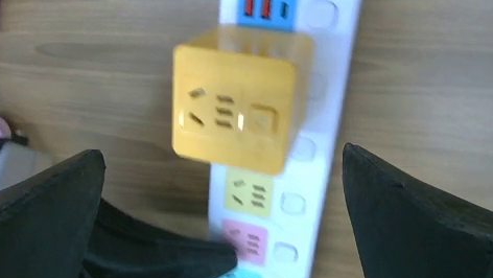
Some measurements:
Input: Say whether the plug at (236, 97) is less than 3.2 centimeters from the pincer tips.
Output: No.
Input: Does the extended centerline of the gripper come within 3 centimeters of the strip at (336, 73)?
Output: No.
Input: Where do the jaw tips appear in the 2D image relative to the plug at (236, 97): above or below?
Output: Below.
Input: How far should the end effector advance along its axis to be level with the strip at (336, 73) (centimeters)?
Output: About 8.2 centimeters.
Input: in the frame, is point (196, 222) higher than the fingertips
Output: No.
